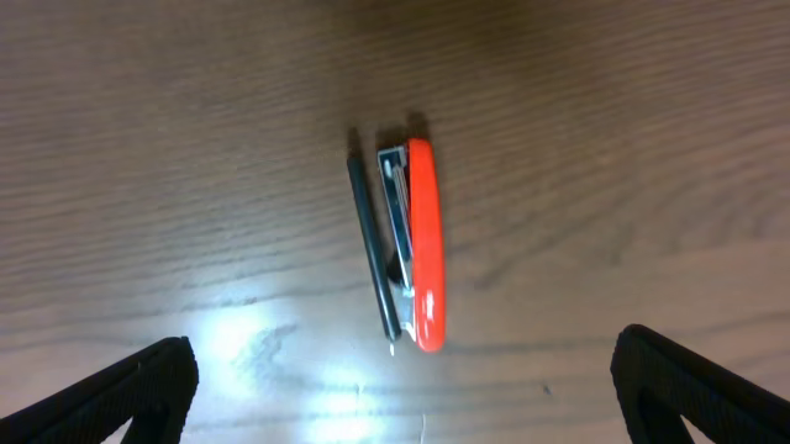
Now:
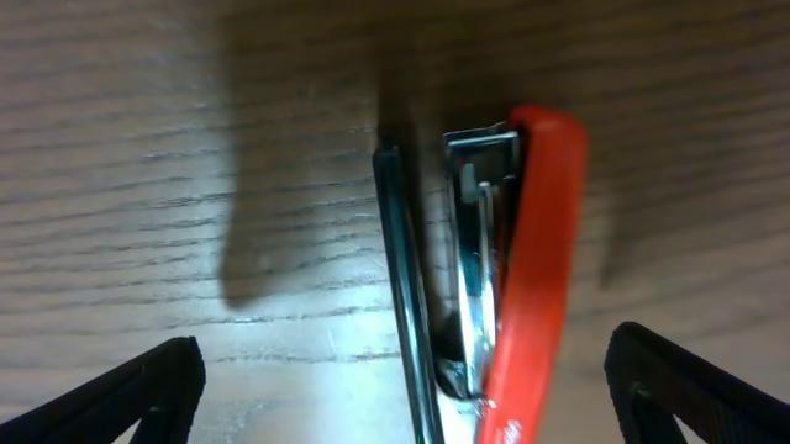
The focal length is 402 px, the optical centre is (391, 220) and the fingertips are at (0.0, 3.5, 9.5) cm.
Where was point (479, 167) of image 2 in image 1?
[391, 160]
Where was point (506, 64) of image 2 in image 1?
[401, 122]
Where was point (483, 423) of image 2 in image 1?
[414, 300]
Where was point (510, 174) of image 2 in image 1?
[405, 163]
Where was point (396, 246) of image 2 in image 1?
[359, 204]
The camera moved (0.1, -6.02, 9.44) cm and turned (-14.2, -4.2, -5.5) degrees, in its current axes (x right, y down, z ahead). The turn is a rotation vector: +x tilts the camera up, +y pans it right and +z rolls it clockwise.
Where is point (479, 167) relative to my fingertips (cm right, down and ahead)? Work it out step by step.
Match in image 1: (391, 160)
Lens distortion: small
Without the rotation = (391, 160) rotated by (14.2, 4.2, 5.5) degrees = (433, 53)
Shift in y = 53 - 167 = -114 px
Pixels from centre = 53 - 220 = -167 px
Depth = (focal length * move down - pixels from centre * move ahead) / shift = (402 * (-6.02) - (-167) * 9.44) / (-114) = (-2420.04 - (-1576.48)) / (-114) = -843.56 / (-114) = 7.4 cm
Right of the camera = (x - centre x) * depth / focal length = (479 - 391) * 7.4 / 402 = 1.6 cm
Down from the camera = (y - centre y) * depth / focal length = (167 - 220) * 7.4 / 402 = -1.0 cm
From the fingertips = (right, down, depth) - fingertips = (1.6, -1.0, 7.4) - (0.0, 3.5, 9.5) = (1.6, -4.5, -2.1) cm
Would the fingertips close on that exact spot? no
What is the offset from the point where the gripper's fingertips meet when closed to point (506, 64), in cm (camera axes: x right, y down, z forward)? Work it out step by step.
Match in image 1: (401, 122)
Lens distortion: small
Without the rotation = (401, 122) rotated by (14.2, 4.2, 5.5) degrees = (449, 9)
Shift in x = 449 - 506 = -57 px
Pixels from centre = 449 - 391 = 58 px
Depth = (focal length * move right - pixels from centre * move ahead) / shift = (402 * 0.1 - 58 * 9.44) / (-57) = (40.2 - 547.52) / (-57) = -507.32 / (-57) = 8.9 cm
Right of the camera = (x - centre x) * depth / focal length = (506 - 391) * 8.9 / 402 = 2.5 cm
Down from the camera = (y - centre y) * depth / focal length = (64 - 220) * 8.9 / 402 = -3.5 cm
From the fingertips = (right, down, depth) - fingertips = (2.5, -3.5, 8.9) - (0.0, 3.5, 9.5) = (2.5, -7.0, -0.6) cm
Would the fingertips close on that exact spot? no
